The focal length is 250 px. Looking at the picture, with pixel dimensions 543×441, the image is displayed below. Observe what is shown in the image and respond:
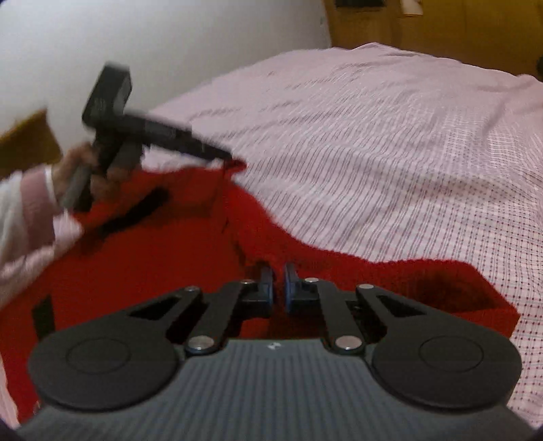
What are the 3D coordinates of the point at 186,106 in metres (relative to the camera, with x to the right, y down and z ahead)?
(-0.278, -0.319, 0.710)

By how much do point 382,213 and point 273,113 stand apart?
0.337 metres

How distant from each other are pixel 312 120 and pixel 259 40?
247.2 cm

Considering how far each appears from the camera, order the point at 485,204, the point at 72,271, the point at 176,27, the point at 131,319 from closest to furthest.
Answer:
the point at 131,319, the point at 485,204, the point at 72,271, the point at 176,27

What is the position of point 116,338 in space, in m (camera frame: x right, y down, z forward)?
(-0.042, 0.034, 0.051)

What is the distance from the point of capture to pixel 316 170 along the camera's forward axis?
0.936 ft

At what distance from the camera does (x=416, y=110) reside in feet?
1.204

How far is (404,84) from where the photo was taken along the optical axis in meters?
0.508

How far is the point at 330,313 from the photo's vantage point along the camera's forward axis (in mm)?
73

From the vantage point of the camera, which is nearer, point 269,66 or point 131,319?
point 131,319

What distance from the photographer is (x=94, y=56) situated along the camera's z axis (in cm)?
126.0

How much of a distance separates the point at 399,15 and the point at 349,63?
2407mm

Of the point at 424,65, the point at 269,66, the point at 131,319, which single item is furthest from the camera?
the point at 269,66

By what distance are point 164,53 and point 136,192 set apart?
6.476 ft

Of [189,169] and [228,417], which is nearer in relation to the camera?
[228,417]

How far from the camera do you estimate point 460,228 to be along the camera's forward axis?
18.3cm

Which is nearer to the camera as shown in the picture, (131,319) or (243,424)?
(243,424)

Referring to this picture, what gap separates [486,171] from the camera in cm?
21.1

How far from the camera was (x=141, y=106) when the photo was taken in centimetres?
173.4

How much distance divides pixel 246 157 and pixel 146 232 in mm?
173

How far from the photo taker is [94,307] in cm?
17.7

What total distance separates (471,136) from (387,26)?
3054mm

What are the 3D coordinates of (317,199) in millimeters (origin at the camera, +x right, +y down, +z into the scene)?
(42, -9, 251)
